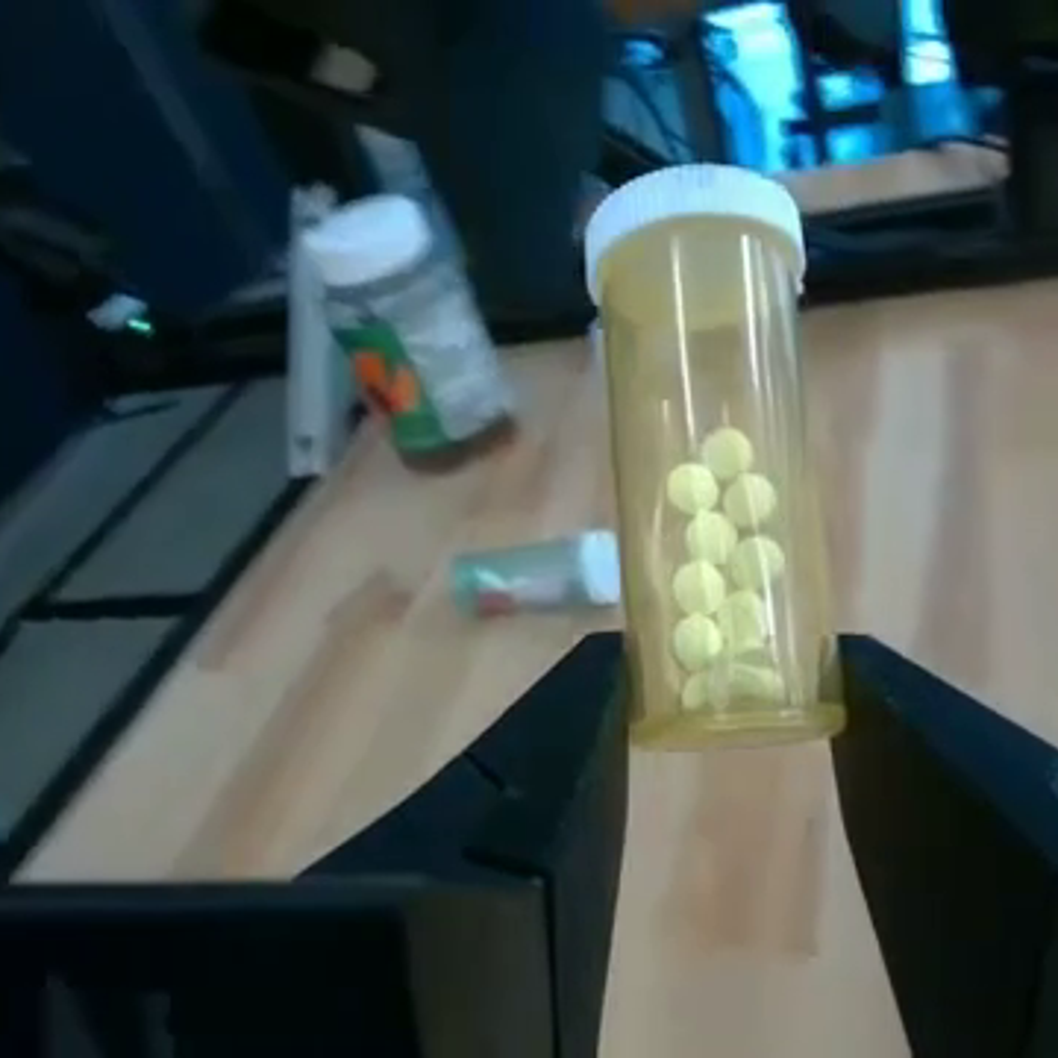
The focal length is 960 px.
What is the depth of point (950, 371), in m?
0.409
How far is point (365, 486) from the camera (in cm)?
46.2
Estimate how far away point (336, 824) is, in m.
0.304
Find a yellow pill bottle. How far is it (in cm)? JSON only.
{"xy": [697, 233], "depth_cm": 10.3}
